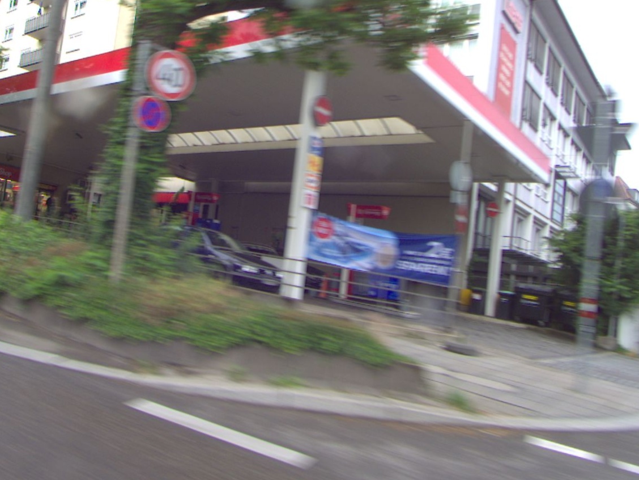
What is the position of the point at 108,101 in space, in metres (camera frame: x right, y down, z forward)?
(-7.07, -4.47, 17.91)

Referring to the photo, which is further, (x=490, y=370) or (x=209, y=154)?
(x=209, y=154)

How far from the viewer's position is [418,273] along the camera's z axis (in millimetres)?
11622

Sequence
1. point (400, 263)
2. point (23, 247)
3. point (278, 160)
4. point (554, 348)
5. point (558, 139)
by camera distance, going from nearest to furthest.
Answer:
point (23, 247) < point (400, 263) < point (554, 348) < point (278, 160) < point (558, 139)

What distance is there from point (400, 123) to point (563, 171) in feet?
71.6

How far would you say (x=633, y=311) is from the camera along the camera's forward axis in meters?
19.4

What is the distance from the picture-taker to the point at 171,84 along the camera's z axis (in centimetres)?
677

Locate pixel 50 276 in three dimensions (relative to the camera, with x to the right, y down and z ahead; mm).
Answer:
(-3253, 424, 6422)

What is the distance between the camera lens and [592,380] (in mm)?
9667

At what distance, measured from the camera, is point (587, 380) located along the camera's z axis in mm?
9702

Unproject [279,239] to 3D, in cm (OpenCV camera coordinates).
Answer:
(-222, -5, 3012)

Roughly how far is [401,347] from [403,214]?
17.4 m

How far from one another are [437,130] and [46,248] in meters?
13.2

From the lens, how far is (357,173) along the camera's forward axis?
1036 inches

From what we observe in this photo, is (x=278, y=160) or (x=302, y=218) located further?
(x=278, y=160)

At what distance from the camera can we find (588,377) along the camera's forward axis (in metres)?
10.2

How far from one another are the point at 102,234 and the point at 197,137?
18957mm

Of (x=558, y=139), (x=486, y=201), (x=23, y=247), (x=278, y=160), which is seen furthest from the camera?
(x=558, y=139)

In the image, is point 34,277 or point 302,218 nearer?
point 34,277

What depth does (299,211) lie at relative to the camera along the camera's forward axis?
39.1ft

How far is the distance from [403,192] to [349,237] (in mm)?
15358

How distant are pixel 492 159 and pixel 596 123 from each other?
12.7 m

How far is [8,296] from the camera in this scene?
7.12 m
